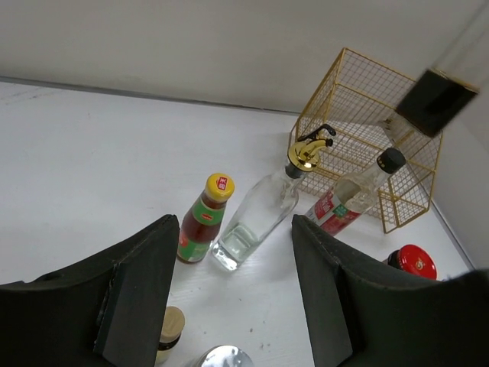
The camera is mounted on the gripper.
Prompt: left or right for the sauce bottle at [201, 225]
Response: Left

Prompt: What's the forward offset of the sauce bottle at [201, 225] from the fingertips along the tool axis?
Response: 121 millimeters

